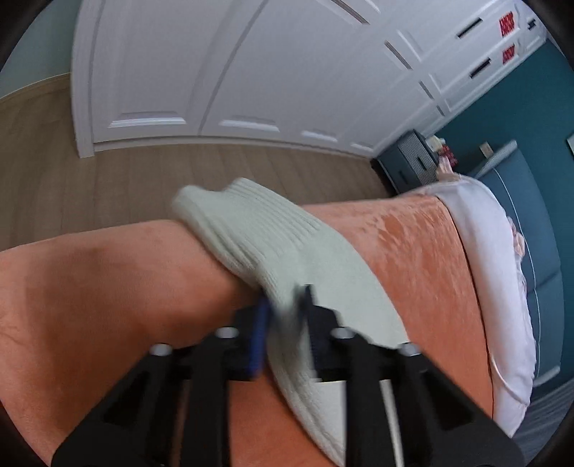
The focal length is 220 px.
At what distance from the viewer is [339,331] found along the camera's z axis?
3.16 inches

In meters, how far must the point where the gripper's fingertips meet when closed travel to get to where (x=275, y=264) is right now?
0.02

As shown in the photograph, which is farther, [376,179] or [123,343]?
[376,179]

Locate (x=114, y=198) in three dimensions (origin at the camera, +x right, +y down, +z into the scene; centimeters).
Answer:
(-49.8, -10.3, 49.3)

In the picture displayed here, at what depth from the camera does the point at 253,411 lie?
90mm

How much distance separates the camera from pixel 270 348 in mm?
109

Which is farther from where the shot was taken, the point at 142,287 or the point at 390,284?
the point at 390,284

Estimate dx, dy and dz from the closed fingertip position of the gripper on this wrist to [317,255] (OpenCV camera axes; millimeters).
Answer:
(21, -21, 13)

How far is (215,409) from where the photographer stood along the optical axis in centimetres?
4.4

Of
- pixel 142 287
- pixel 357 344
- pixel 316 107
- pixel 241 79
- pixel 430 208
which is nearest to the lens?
pixel 357 344

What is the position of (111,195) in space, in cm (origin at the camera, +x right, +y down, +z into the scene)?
(-51.0, -11.2, 48.8)

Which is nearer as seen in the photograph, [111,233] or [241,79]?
[111,233]

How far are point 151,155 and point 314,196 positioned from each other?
0.68 meters

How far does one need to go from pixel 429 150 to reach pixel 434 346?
4.397 ft

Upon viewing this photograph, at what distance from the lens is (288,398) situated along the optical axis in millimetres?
99

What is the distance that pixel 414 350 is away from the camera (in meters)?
0.07

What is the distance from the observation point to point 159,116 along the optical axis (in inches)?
21.77

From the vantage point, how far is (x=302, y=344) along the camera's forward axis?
0.348 feet

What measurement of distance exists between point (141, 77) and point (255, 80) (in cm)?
36.0

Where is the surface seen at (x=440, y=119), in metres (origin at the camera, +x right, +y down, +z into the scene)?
(1.132, -0.834, 1.155)

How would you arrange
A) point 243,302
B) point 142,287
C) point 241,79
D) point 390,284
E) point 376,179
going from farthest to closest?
point 376,179 > point 241,79 > point 390,284 > point 243,302 > point 142,287

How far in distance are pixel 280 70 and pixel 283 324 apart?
0.74 meters

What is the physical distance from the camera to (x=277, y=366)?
10.6 centimetres

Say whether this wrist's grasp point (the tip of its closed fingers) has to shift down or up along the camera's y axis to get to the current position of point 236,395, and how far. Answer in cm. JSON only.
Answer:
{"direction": "down", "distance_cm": 5.0}

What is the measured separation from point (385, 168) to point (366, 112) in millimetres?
559

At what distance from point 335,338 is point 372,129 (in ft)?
4.19

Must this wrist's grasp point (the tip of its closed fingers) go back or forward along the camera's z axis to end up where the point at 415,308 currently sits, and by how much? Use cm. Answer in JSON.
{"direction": "forward", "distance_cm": 7.5}
